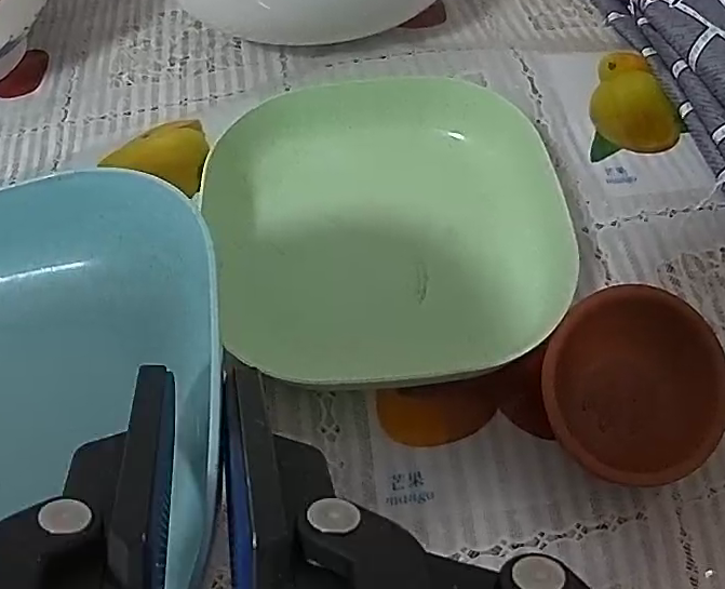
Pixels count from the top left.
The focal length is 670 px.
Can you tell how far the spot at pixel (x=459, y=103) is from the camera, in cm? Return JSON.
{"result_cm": 30}
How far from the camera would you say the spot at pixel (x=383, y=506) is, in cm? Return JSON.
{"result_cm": 22}
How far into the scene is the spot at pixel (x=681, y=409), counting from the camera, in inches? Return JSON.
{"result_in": 8}
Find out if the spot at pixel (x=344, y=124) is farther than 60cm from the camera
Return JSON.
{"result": false}
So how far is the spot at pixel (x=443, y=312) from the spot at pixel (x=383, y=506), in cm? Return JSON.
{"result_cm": 8}
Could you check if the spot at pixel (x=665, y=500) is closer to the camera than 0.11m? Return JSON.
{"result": false}
